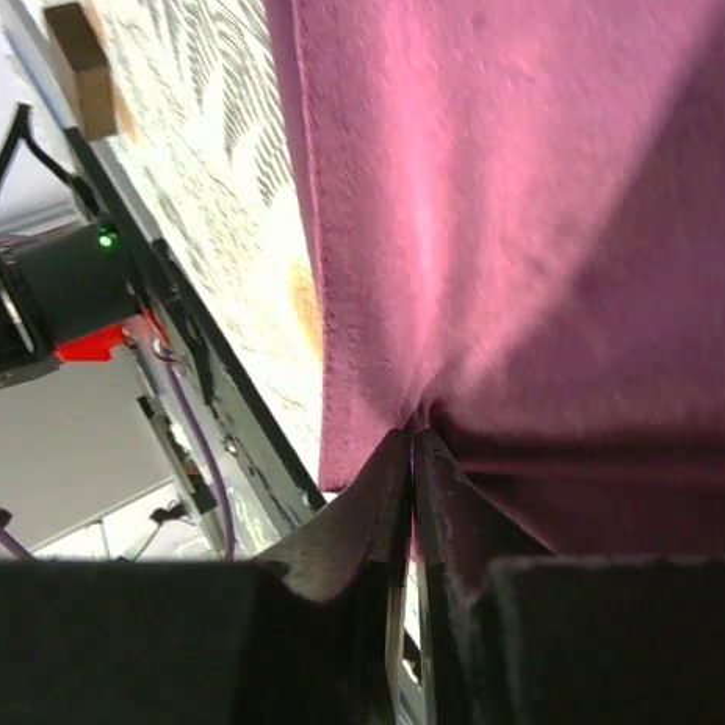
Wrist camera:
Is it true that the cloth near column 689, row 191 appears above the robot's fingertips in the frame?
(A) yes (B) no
A
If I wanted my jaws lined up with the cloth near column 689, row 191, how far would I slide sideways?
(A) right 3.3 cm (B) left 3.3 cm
A
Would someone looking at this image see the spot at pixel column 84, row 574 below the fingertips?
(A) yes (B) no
A
